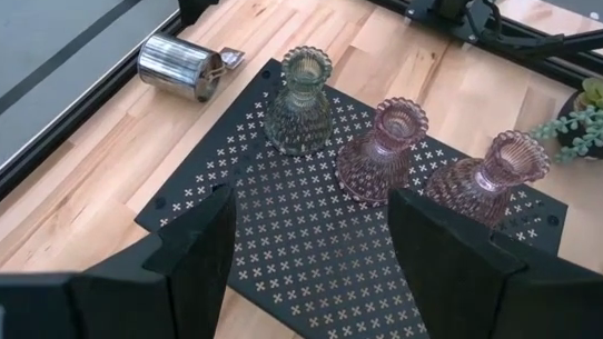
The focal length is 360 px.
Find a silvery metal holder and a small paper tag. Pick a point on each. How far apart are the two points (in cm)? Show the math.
Silvery metal holder: at (181, 67), depth ≈ 47.7 cm
Small paper tag: at (233, 56), depth ≈ 56.3 cm
Difference in the image plane ≈ 6.6 cm
Depth difference = 56.3 − 47.7 = 8.6 cm
Total distance = √(difference in the image plane² + depth difference²) = √(6.6² + 8.6²) = 10.8 cm
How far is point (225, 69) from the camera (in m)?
0.543
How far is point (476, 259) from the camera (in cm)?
6.5
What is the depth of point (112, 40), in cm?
176.2
